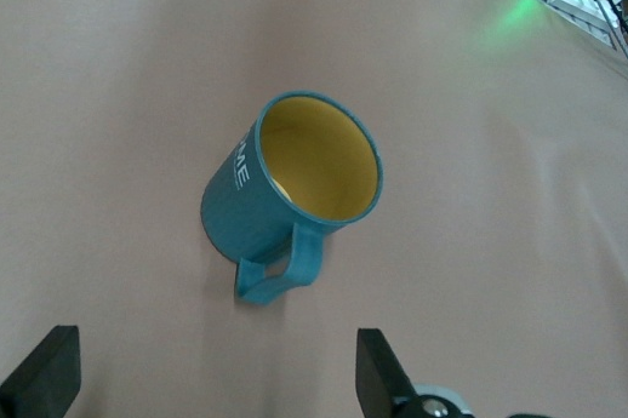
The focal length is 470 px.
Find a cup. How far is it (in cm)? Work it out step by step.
Position in the image: (300, 178)
Edge pixels: (233, 261), (352, 116)
Apparent span = sqrt((352 - 233)**2 + (261 - 116)**2) = 188 px
True span ~ 11.6 cm
Distance from the camera = focal length * true span / apparent span = 470 * 11.6 / 188 = 29.0 cm
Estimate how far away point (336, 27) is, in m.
0.483
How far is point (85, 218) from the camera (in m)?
0.281
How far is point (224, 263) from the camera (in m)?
0.306
